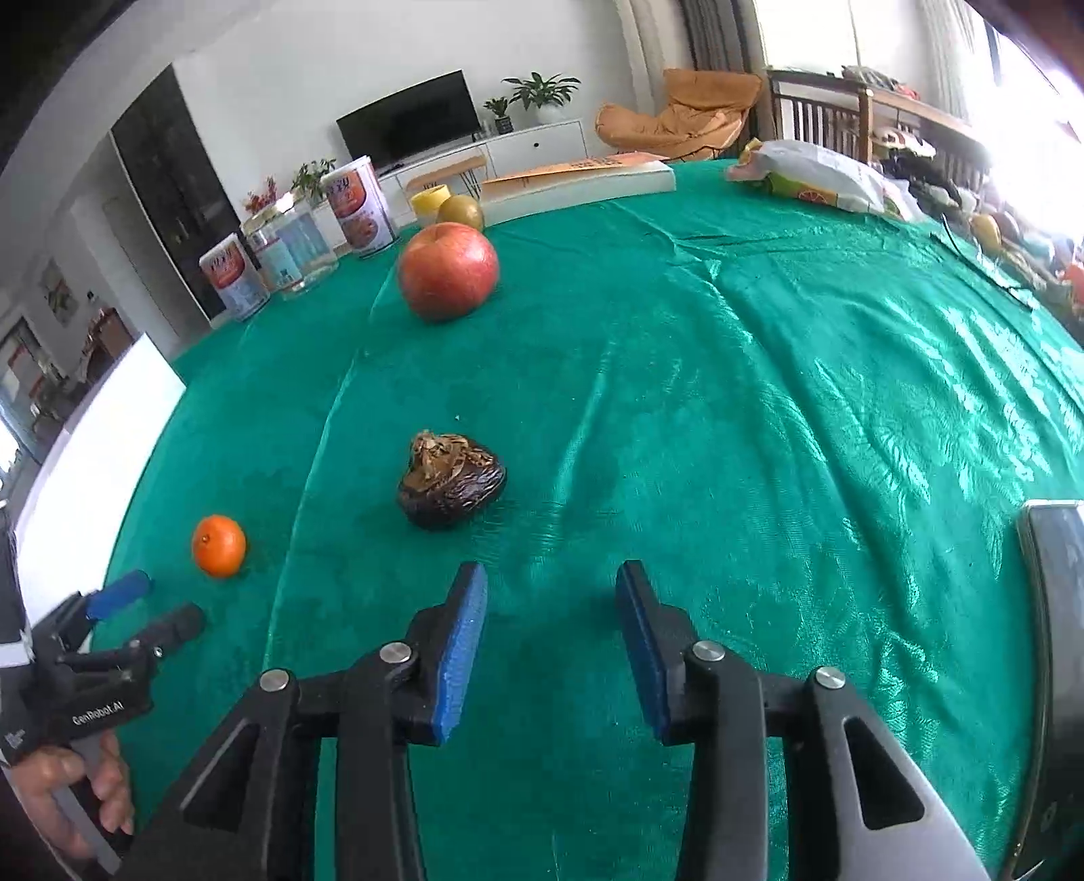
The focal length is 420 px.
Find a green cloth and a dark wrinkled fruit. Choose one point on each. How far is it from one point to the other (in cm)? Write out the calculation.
Green cloth: at (777, 402), depth ≈ 15.7 cm
Dark wrinkled fruit: at (453, 475), depth ≈ 14.1 cm
Difference across the image ≈ 13.4 cm
Depth difference = 15.7 - 14.1 = 1.6 cm
Straight-line distance = √(difference across the image² + depth difference²) = √(13.4² + 1.6²) = 13.5 cm
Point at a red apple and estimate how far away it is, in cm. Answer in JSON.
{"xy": [449, 270], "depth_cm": 22.5}
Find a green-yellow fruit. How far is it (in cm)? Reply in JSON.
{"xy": [461, 209], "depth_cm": 32.5}
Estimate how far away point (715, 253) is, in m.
0.246
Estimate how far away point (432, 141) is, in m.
2.022
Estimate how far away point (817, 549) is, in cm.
11.7
